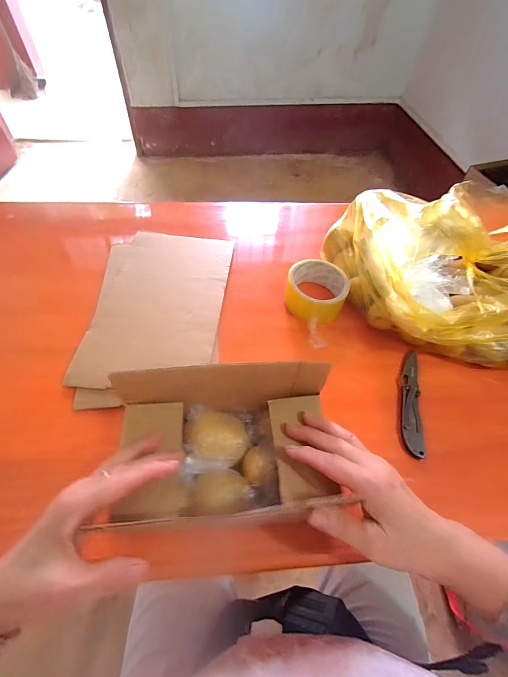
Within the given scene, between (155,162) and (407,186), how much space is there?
1.67 metres

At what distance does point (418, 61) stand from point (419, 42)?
8.5 centimetres

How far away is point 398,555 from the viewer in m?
0.23

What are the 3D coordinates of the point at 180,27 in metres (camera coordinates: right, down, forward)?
(-0.389, -1.648, 1.675)

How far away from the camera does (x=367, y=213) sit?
0.47 meters

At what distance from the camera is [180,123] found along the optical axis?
202.3 centimetres

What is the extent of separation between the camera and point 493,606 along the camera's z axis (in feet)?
0.72

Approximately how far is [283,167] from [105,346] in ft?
7.96

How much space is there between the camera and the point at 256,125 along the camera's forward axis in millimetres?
2191

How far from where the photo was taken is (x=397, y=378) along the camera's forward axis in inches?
17.43

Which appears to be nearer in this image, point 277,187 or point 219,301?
point 219,301

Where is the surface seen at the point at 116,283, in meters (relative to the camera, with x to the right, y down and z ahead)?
(-0.217, -0.087, 0.499)

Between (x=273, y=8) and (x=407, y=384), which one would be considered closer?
(x=407, y=384)

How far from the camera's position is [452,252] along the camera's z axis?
0.44 meters

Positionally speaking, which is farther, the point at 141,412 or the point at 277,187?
the point at 277,187

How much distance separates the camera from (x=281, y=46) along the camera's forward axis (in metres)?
1.87

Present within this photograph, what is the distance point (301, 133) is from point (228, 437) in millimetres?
2519

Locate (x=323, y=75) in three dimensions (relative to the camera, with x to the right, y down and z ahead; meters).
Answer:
(0.435, -1.651, 1.991)

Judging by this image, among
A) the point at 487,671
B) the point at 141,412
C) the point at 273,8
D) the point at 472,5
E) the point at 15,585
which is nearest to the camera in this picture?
the point at 15,585

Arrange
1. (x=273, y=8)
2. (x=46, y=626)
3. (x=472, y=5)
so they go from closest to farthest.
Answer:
1. (x=46, y=626)
2. (x=472, y=5)
3. (x=273, y=8)

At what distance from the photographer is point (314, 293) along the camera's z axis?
0.53 metres

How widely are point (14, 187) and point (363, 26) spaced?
2189 mm

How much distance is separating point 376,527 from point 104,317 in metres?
0.42
